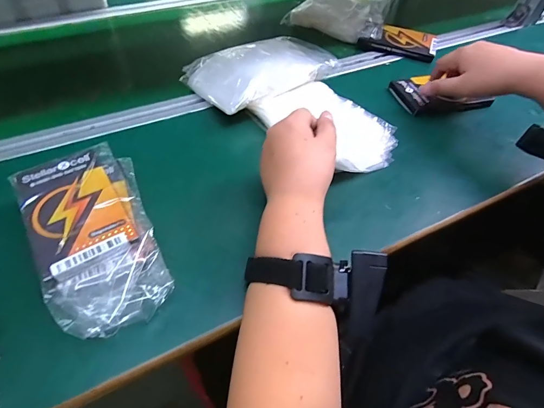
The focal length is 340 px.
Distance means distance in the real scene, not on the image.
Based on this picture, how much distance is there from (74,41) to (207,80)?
12.01 inches

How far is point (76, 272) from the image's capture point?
0.276m

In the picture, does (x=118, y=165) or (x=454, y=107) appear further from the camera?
(x=454, y=107)

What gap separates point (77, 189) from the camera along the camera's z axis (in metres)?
0.318

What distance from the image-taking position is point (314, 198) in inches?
11.60

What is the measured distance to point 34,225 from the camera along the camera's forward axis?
0.288 metres

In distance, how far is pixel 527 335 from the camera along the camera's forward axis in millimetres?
203

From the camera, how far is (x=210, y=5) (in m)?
0.734

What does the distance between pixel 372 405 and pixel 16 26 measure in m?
0.823

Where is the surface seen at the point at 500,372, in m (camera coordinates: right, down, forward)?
(0.131, 0.097, 0.194)

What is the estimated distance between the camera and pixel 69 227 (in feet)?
0.949

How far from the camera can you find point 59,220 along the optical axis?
0.966 ft

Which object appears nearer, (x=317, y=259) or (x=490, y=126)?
(x=317, y=259)

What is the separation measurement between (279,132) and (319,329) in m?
0.178

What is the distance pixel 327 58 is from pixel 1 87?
1.935ft

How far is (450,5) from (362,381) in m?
1.109

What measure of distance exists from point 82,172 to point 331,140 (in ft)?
0.806

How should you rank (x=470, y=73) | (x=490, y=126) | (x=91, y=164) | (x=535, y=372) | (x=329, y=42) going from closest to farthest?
1. (x=535, y=372)
2. (x=91, y=164)
3. (x=470, y=73)
4. (x=490, y=126)
5. (x=329, y=42)

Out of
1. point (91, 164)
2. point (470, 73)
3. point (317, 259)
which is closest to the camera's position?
point (317, 259)

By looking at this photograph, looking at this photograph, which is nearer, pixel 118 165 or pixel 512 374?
pixel 512 374

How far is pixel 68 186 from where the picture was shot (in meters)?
0.319

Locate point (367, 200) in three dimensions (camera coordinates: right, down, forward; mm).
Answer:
(106, -3, 379)

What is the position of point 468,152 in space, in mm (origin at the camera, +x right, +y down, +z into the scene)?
(261, -67, 458)
